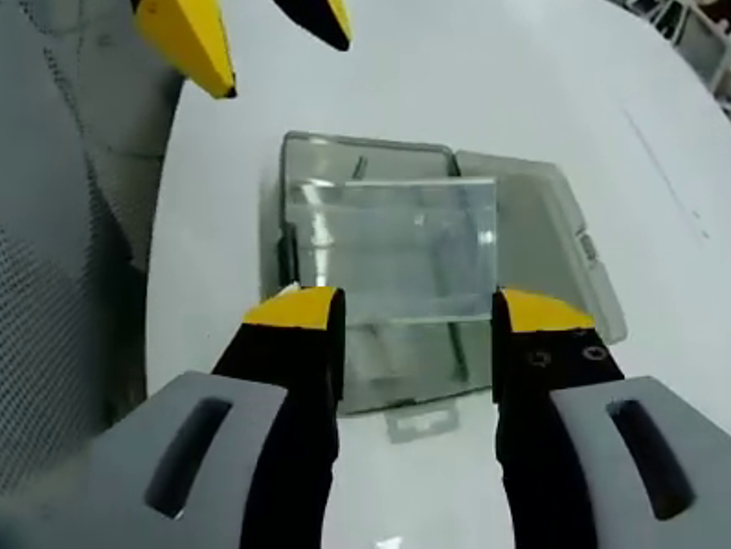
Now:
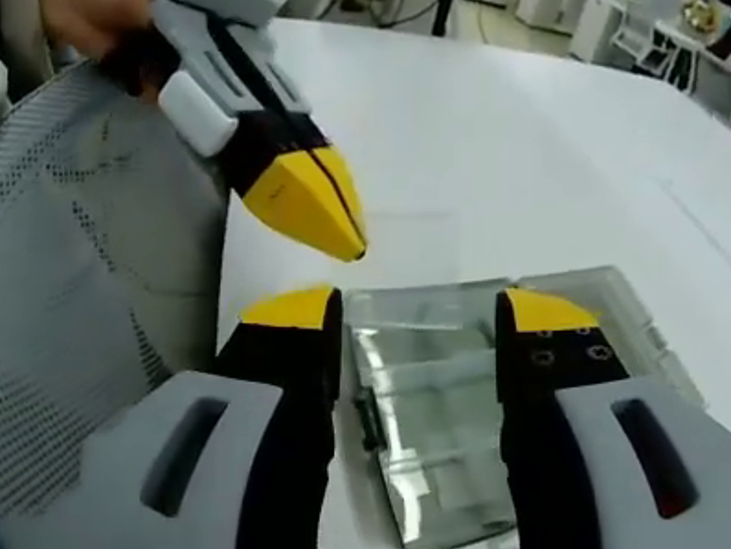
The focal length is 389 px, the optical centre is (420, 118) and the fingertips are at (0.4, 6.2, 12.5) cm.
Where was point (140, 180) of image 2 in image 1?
[109, 38]
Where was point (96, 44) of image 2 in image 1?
out of view
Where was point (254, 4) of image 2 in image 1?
out of view
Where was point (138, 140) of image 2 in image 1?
out of view
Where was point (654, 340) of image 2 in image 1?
[587, 249]
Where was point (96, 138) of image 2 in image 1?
out of view
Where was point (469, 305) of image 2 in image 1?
[405, 168]
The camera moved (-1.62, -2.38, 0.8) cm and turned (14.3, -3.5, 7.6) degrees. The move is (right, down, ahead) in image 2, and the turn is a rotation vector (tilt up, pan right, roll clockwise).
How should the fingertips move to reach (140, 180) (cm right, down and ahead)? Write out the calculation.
Match in image 1: (109, 38)
Lens distortion: too large to triangulate
Depth by eye: about 20.9 cm
Right of the camera: about -18.7 cm
Down from the camera: about 4.2 cm
From the fingertips = (right, down, depth) - fingertips = (-18.7, 4.2, 20.9) - (0.4, 6.2, 12.5) = (-19.1, -2.0, 8.4) cm
Between the fingers? no
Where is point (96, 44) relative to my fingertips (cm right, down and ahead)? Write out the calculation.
Match in image 1: out of view, so can't triangulate
Depth by eye: about 14.1 cm
Right of the camera: about -16.1 cm
Down from the camera: about -3.6 cm
From the fingertips = (right, down, depth) - fingertips = (-16.1, -3.6, 14.1) - (0.4, 6.2, 12.5) = (-16.5, -9.8, 1.6) cm
Between the fingers? no
